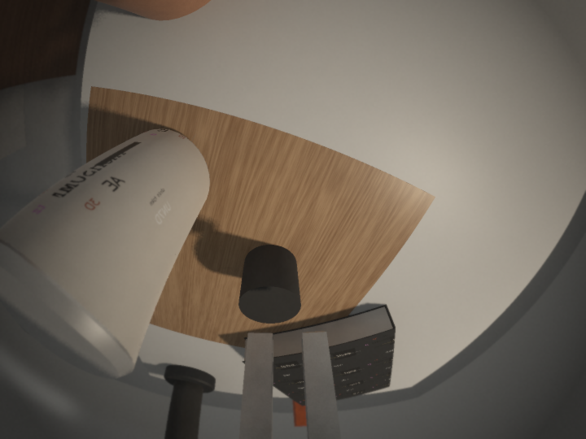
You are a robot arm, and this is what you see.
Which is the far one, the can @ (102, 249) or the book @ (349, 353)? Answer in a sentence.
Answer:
The more distant is the book.
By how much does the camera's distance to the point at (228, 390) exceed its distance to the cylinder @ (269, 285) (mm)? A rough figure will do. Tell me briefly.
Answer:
223 mm farther.
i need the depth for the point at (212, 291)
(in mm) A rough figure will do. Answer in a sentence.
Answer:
It's about 203 mm away.
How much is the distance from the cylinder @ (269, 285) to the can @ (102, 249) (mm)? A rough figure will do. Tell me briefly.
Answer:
roughly 105 mm
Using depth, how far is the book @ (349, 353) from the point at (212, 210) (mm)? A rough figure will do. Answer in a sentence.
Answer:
It comes to 200 mm.
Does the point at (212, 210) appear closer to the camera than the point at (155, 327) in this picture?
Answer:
yes
